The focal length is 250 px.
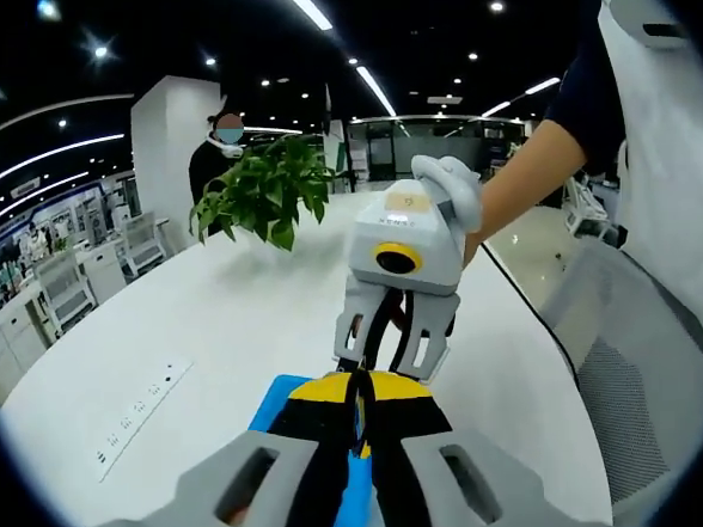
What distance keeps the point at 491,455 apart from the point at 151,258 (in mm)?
2947

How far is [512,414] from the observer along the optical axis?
0.208m

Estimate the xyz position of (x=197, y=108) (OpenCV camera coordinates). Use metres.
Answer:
(-2.186, -2.167, 2.560)

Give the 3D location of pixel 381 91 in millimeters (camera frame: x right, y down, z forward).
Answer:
(607, -3544, 4299)

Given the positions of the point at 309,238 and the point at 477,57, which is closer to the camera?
the point at 309,238

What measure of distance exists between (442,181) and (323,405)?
13.0 centimetres

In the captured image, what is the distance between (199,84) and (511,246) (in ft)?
16.017

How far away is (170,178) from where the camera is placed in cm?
238.2

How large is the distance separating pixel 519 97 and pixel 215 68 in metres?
5.859

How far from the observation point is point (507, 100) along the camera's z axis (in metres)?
4.076

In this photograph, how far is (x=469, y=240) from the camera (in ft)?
0.676

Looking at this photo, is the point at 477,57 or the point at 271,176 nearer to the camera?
the point at 271,176

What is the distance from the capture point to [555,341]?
293 millimetres

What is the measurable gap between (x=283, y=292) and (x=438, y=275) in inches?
17.68

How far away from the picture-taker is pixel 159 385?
0.923 feet

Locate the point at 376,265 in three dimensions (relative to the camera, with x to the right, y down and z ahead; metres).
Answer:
(0.015, 0.001, 0.156)

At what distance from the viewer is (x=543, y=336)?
306 millimetres

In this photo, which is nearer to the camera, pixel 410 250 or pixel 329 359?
pixel 410 250

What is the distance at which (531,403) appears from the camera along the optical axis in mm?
211

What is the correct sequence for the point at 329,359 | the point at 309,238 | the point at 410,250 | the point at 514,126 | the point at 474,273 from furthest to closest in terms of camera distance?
the point at 514,126 → the point at 309,238 → the point at 474,273 → the point at 329,359 → the point at 410,250

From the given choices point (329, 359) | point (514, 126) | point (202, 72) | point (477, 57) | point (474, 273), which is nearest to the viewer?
point (329, 359)

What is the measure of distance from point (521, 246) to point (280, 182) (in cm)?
324.8

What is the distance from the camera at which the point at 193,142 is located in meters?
2.621
